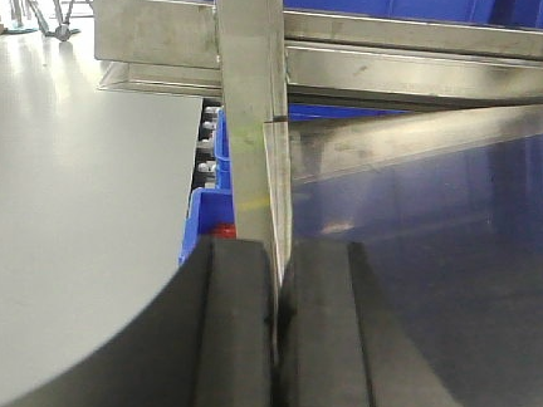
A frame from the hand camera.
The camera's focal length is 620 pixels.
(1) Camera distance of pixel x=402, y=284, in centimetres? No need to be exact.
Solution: 36 centimetres
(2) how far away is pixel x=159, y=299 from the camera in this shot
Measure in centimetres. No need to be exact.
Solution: 10 centimetres
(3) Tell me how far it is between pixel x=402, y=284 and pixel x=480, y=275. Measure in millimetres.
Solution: 42 millimetres
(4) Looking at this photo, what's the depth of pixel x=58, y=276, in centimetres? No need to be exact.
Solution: 160 centimetres
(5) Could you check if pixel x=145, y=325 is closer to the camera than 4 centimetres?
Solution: No
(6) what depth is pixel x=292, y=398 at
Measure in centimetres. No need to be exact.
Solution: 8 centimetres
